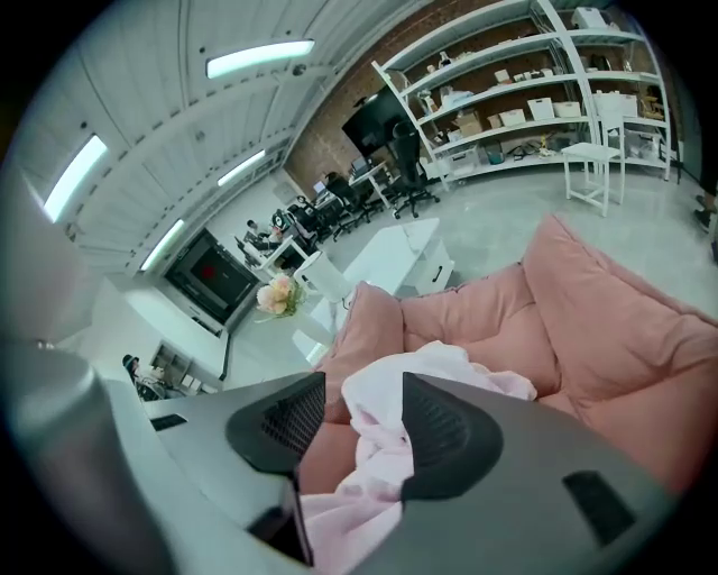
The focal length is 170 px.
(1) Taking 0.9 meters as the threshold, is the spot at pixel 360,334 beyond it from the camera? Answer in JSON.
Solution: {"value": false}
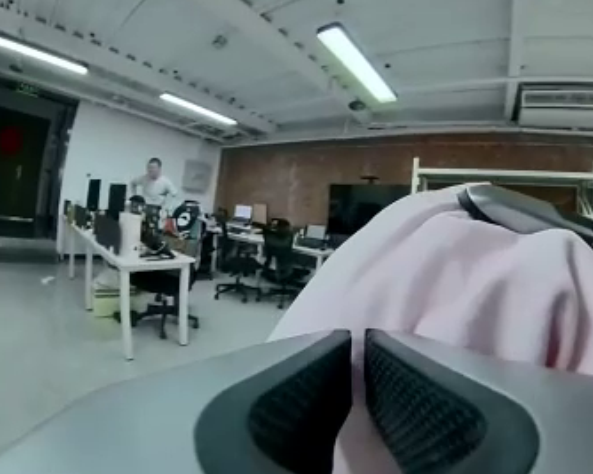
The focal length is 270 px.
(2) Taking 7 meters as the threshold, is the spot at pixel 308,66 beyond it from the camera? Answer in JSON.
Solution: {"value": false}
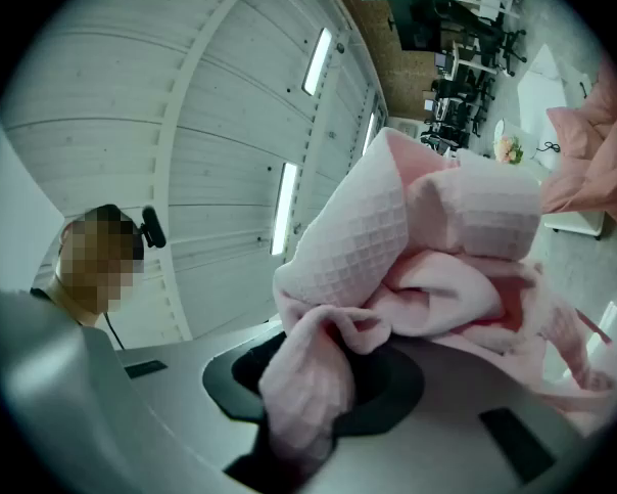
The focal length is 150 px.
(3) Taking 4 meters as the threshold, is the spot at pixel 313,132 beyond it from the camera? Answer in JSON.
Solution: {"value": false}
